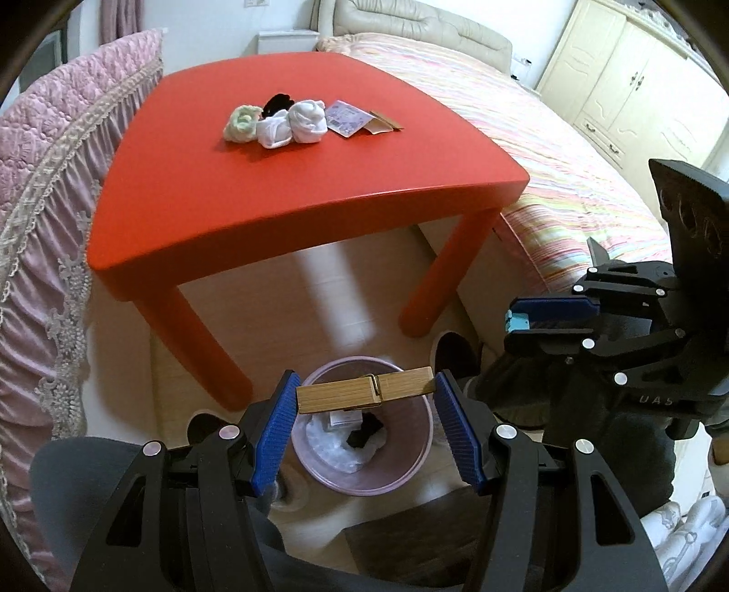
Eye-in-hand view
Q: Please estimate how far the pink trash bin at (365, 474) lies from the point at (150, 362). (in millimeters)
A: 552 mm
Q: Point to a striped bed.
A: (570, 160)
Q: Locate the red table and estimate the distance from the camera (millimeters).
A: (319, 191), 203 mm
